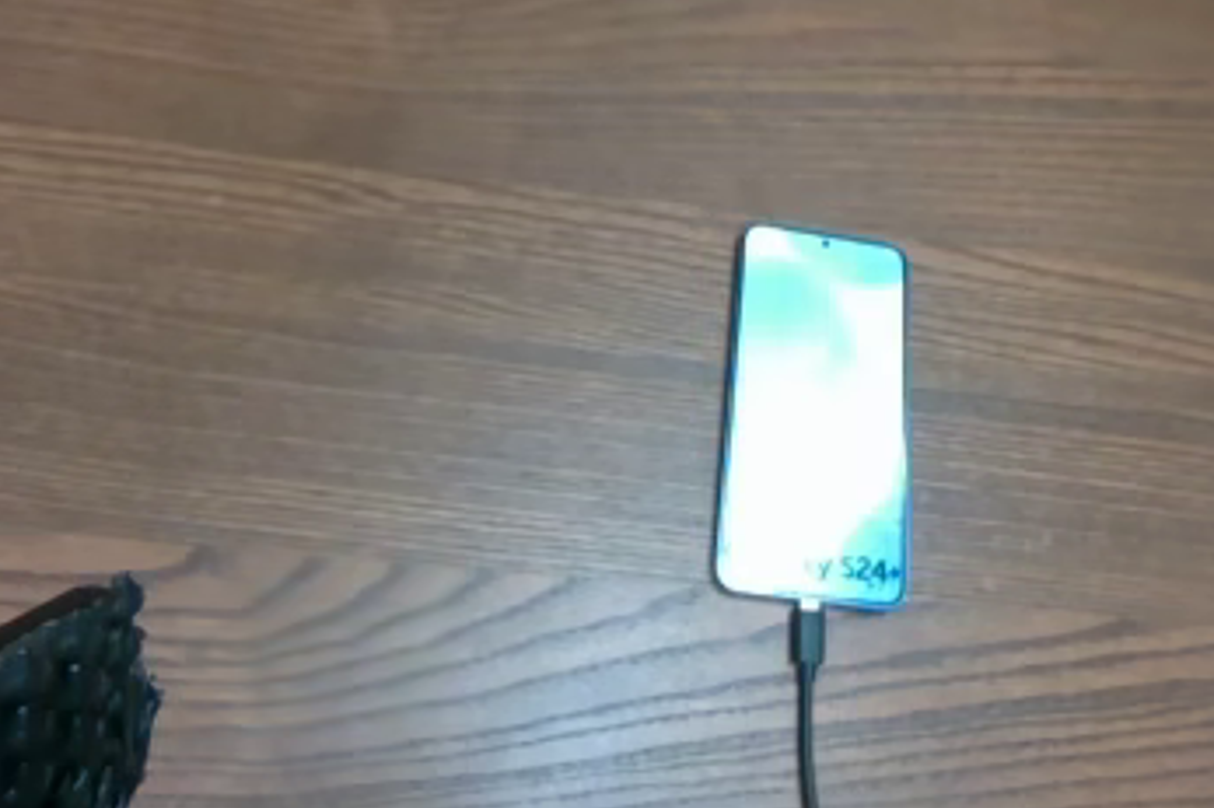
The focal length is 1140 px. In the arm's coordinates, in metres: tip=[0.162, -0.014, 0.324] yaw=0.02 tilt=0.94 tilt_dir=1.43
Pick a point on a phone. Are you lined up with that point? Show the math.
Phone: at (809, 533)
Going straight down, the gripper lands at: (471, 781)
Offset right in the image ≈ 0.123 m
Offset up in the image ≈ 0.090 m
Image right, in the arm's axes = (cos(yaw), sin(yaw)) = (cos(0.02), sin(0.02)) = (1.000, 0.020)
Image up, in the arm's axes = (-sin(yaw), cos(yaw)) = (-0.020, 1.000)
Move = offset right * image right + offset up * image up = 0.123 * (1.000, 0.020) + 0.090 * (-0.020, 1.000) = (0.121, 0.092) m
Target = tip + move = (0.162, -0.014) + (0.121, 0.092) = (0.283, 0.078) m
Length of the move = sqrt(0.121^2 + 0.092^2) = 0.152 m
Lined up (within 0.02 m)? 0.152 >= 0.02, so no
